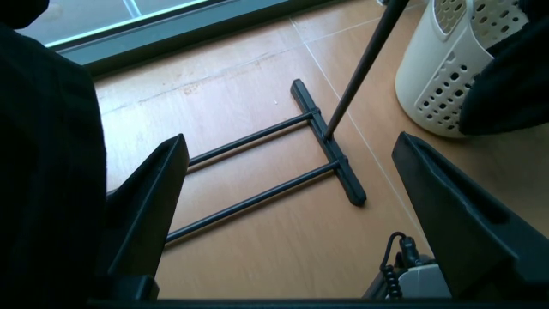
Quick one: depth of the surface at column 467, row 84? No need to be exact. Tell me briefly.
Around 55 cm.
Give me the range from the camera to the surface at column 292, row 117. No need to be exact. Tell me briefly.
I'd say 75 cm.
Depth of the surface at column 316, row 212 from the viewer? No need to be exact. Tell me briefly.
66 cm, roughly.
